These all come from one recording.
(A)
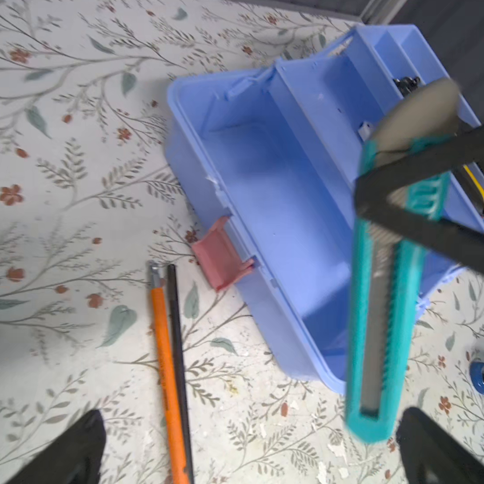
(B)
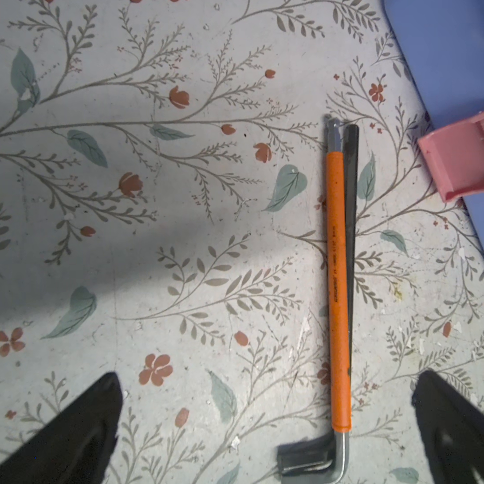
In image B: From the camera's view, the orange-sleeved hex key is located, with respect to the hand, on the right.
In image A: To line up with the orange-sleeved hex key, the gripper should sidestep left.
